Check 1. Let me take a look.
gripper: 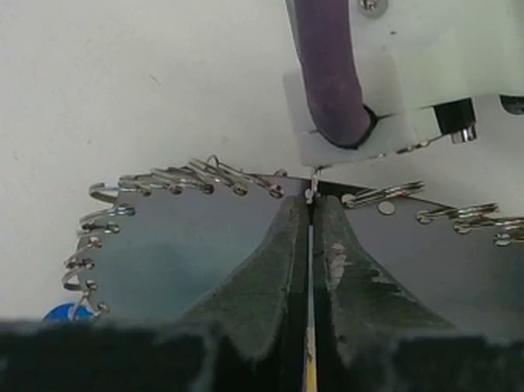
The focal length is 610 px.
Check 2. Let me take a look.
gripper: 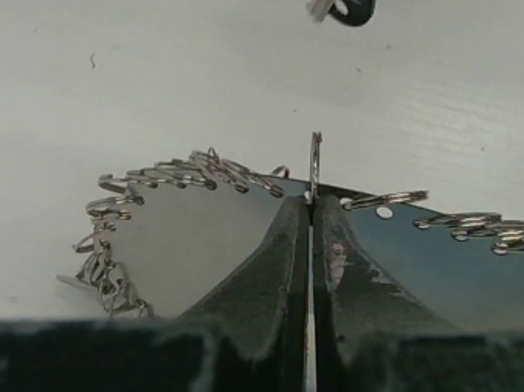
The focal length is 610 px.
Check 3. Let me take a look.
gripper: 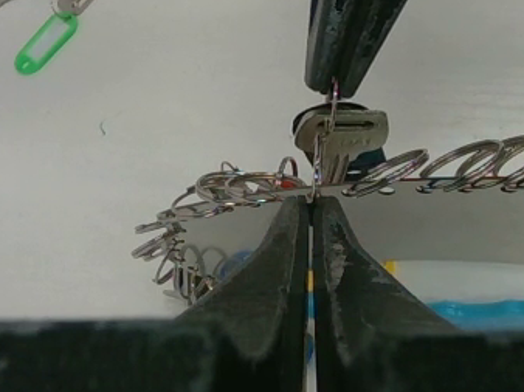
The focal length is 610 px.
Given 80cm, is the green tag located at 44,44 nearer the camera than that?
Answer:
yep
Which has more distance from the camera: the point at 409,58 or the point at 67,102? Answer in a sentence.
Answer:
Comparing the point at 67,102 with the point at 409,58, the object at greater depth is the point at 67,102.
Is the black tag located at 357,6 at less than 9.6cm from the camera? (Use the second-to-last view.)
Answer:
nope
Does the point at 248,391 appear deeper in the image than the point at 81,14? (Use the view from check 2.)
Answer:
nope
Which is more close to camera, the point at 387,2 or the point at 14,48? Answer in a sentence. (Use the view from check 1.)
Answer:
When the point at 387,2 and the point at 14,48 are compared by distance to the camera, the closer is the point at 387,2.
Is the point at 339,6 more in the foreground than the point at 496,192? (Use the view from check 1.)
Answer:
yep
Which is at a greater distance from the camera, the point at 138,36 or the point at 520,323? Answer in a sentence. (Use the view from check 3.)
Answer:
Ranking the point at 138,36 and the point at 520,323 by depth, the farther comes out as the point at 138,36.
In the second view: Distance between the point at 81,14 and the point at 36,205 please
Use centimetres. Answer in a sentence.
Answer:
Taking depth into account, the point at 81,14 and the point at 36,205 are 11.1cm apart.
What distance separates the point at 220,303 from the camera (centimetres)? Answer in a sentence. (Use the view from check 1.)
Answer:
The point at 220,303 lies at roughly 8.7cm from the camera.
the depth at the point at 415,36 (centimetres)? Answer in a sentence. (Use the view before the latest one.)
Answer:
The z-distance from the camera to the point at 415,36 is 29.7cm.
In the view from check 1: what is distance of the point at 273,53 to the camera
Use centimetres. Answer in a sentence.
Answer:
From where the picture was taken, the point at 273,53 is about 26.8cm away.
